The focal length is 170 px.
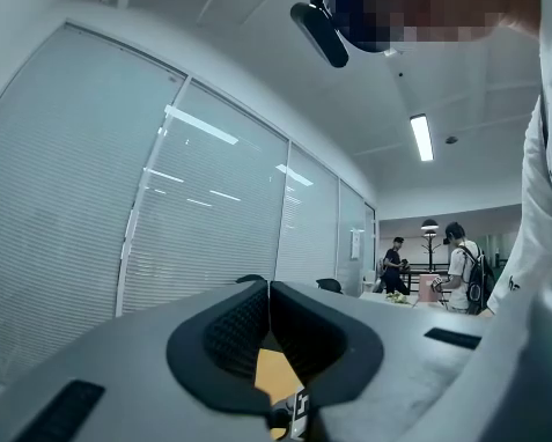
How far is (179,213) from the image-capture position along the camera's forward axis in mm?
979

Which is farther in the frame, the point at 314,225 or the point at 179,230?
the point at 314,225

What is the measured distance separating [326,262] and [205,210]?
161.9cm

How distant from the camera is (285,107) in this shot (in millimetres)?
1717

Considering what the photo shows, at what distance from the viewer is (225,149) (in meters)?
1.190

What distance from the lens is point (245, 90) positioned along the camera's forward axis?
52.69 inches

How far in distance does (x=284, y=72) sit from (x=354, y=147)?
2.007 meters

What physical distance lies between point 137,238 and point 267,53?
93.44 inches

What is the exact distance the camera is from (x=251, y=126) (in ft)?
4.496

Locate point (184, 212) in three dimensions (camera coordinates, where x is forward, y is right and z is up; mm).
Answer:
(998, -562, 44)

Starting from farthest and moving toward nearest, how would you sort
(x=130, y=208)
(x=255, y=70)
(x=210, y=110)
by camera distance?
(x=255, y=70), (x=210, y=110), (x=130, y=208)

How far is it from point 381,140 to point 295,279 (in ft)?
10.204

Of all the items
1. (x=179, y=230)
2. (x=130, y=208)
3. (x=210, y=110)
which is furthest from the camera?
(x=210, y=110)

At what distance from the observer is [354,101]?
7.302ft

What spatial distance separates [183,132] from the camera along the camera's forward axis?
965mm

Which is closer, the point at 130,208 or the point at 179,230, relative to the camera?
the point at 130,208

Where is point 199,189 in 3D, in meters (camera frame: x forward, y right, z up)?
(1.064, -0.499, 0.201)

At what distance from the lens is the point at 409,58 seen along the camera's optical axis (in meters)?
1.428

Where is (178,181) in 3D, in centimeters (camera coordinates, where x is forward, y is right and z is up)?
(96.7, -60.0, 23.6)

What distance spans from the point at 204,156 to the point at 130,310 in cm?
105.9

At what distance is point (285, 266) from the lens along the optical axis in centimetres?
160.6

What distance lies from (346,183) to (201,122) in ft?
7.554
